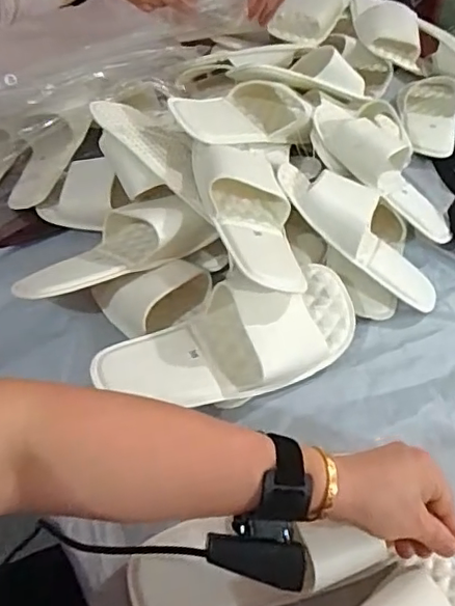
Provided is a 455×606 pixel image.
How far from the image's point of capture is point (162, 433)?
397 millimetres

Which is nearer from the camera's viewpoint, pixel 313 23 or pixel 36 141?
pixel 36 141

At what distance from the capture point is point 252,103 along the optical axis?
77.0 cm

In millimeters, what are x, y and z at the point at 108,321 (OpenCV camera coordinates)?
(-130, 16, 660)

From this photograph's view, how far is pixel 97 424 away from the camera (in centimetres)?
37.9

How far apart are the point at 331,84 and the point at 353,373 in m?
0.417

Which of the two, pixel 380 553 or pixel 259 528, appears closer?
pixel 259 528

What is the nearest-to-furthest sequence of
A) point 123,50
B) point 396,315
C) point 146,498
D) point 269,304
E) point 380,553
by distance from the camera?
point 146,498
point 380,553
point 269,304
point 396,315
point 123,50

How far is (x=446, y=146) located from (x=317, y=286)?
0.378m

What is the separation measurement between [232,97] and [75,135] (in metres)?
0.213

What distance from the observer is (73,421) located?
373mm

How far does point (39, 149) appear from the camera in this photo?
0.766 metres

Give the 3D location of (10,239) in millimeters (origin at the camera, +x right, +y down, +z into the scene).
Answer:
(-265, -82, 724)

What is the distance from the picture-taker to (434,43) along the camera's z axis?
0.981 m

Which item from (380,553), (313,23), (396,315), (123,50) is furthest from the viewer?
(313,23)

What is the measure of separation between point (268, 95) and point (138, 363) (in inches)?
16.55

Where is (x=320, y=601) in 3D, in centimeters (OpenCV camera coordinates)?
(7.4, 22.7, 49.3)

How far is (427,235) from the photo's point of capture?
705 mm

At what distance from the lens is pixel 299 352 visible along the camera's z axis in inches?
22.98

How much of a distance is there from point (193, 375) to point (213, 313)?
0.238ft

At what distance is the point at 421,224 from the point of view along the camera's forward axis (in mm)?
701

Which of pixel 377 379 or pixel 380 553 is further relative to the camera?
pixel 377 379

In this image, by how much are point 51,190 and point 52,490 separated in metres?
0.468
